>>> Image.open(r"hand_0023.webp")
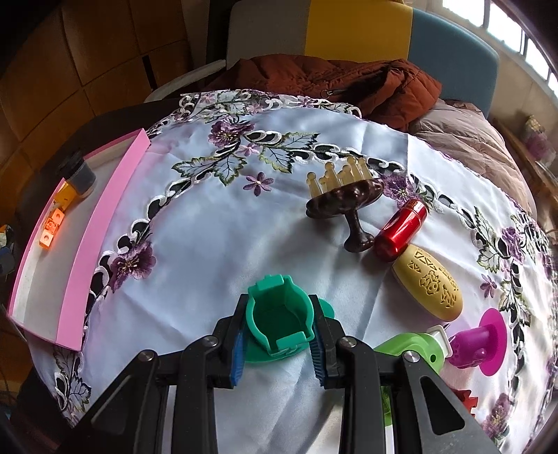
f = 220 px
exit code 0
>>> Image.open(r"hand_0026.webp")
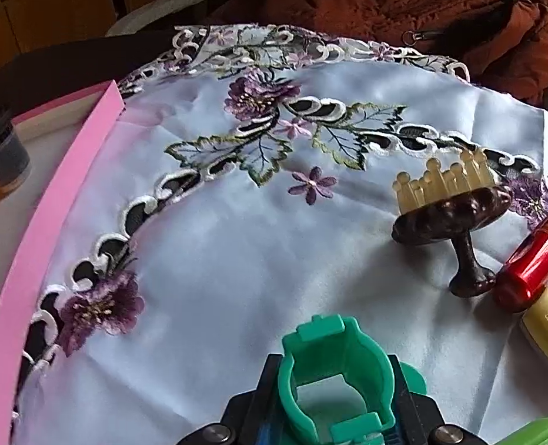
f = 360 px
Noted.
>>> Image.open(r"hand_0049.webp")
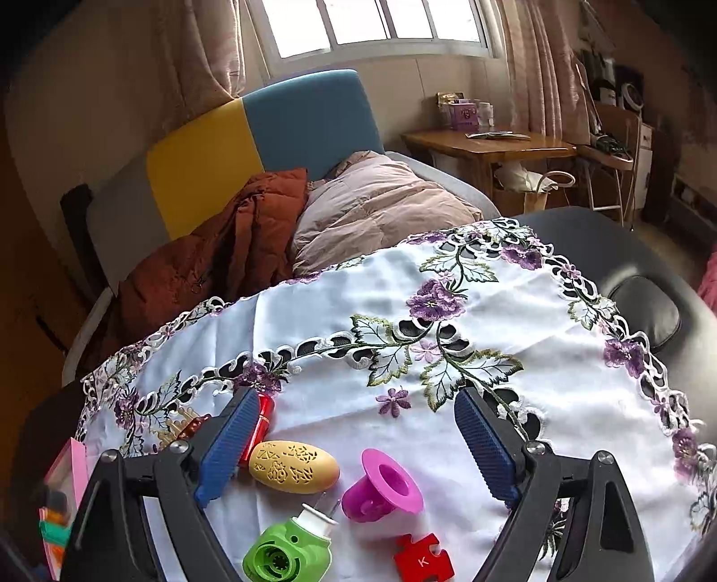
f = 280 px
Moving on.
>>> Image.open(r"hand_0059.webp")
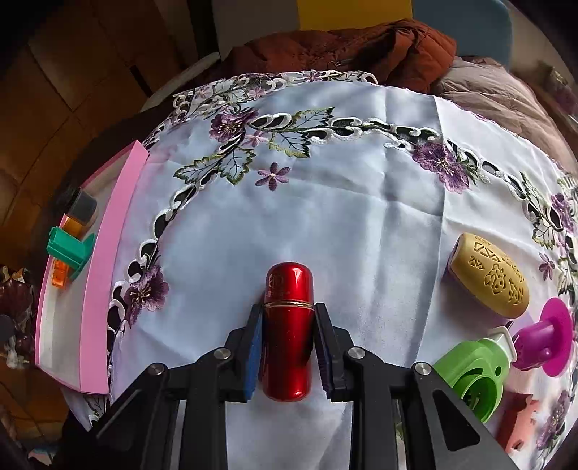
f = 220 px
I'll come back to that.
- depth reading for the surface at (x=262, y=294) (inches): 5.2
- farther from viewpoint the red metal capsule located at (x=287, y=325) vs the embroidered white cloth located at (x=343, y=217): embroidered white cloth
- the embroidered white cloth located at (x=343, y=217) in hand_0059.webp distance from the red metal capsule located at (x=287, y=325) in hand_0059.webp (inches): 3.2
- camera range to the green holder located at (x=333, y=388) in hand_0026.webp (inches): 5.4
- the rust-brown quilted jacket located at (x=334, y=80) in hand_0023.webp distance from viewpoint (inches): 16.4
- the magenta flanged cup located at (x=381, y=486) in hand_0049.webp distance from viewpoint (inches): 5.4
